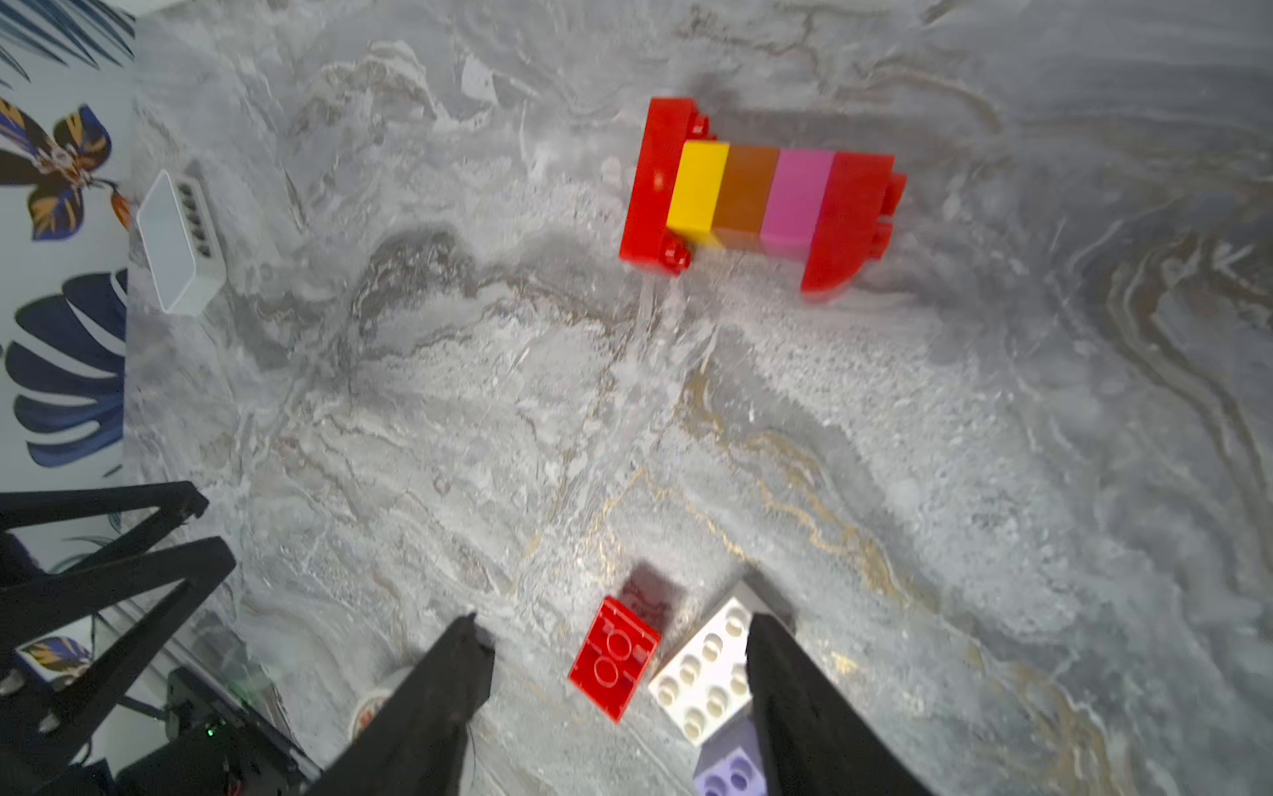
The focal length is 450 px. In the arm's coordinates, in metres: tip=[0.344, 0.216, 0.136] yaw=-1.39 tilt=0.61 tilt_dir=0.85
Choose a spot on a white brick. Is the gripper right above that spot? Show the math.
White brick: at (701, 672)
Spot straight below the gripper: (727, 506)
Offset right in the picture: about -0.008 m
Offset up in the picture: about -0.068 m
Picture right, in the arm's axes = (cos(yaw), sin(yaw)) = (cos(-1.39), sin(-1.39)) = (0.180, -0.984)
Picture up, in the arm's axes = (-sin(yaw), cos(yaw)) = (0.984, 0.180)
Move = offset right * picture right + offset up * picture up = -0.008 * (0.180, -0.984) + (-0.068) * (0.984, 0.180) = (-0.068, -0.004) m
Goal = tip + move = (0.344, 0.216) + (-0.068, -0.004) = (0.276, 0.212) m
Length of the move = sqrt((-0.068)^2 + (-0.004)^2) = 0.068 m
Lined up (within 0.02 m)? 0.068 >= 0.02, so no
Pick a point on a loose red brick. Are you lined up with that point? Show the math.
Loose red brick: at (612, 658)
Spot straight below the gripper: (727, 506)
Offset right in the picture: about -0.052 m
Offset up in the picture: about -0.071 m
Picture right, in the arm's axes = (cos(yaw), sin(yaw)) = (cos(-1.39), sin(-1.39)) = (0.180, -0.984)
Picture up, in the arm's axes = (-sin(yaw), cos(yaw)) = (0.984, 0.180)
Move = offset right * picture right + offset up * picture up = -0.052 * (0.180, -0.984) + (-0.071) * (0.984, 0.180) = (-0.079, 0.038) m
Goal = tip + move = (0.344, 0.216) + (-0.079, 0.038) = (0.265, 0.254) m
Length of the move = sqrt((-0.079)^2 + 0.038^2) = 0.088 m
Lined up (within 0.02 m)? 0.088 >= 0.02, so no
